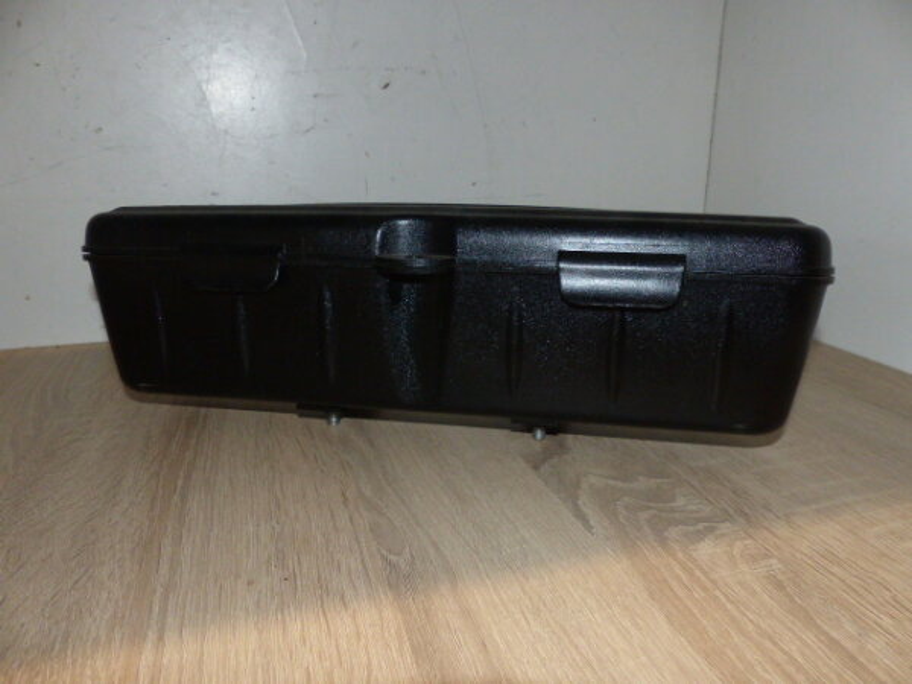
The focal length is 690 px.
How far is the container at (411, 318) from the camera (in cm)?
43.8
